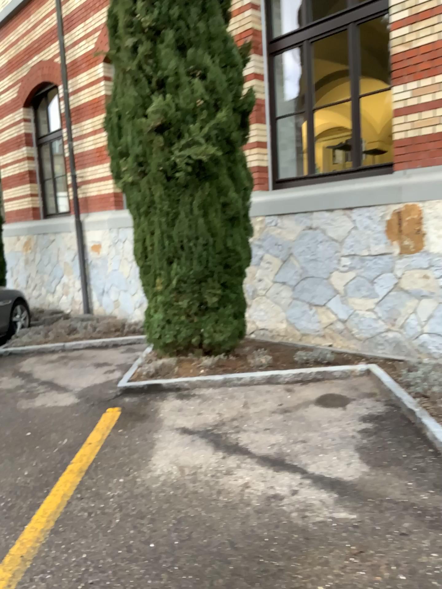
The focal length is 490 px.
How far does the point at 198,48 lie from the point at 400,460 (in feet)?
12.1

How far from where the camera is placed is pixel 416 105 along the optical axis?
14.6 feet

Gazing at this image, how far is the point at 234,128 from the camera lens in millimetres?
4629

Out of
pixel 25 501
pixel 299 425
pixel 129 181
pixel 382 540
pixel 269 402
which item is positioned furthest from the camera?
pixel 129 181

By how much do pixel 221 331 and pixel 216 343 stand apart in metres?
0.13

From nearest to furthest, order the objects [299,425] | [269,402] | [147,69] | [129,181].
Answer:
[299,425] < [269,402] < [147,69] < [129,181]

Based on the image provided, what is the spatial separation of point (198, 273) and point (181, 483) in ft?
7.24

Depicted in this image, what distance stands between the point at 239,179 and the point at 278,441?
2.57 meters

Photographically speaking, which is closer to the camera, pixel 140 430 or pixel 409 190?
pixel 140 430

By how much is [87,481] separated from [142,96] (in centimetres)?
329

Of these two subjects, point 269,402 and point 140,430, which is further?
point 269,402

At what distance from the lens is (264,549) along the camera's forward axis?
217 cm

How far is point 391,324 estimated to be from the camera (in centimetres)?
479

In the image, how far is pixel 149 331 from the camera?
4.91 meters

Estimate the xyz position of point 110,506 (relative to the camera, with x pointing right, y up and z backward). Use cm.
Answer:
(-59, -118, -266)

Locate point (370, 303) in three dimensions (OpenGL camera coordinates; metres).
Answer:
(1.50, -0.16, -4.92)

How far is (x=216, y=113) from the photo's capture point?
4.52 meters

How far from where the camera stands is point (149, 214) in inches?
185

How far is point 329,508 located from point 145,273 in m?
3.02

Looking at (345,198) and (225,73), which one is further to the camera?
(345,198)

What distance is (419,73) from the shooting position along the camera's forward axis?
441cm

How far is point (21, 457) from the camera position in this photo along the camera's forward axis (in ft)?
11.1

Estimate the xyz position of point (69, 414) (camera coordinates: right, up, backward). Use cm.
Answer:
(-126, -106, -413)
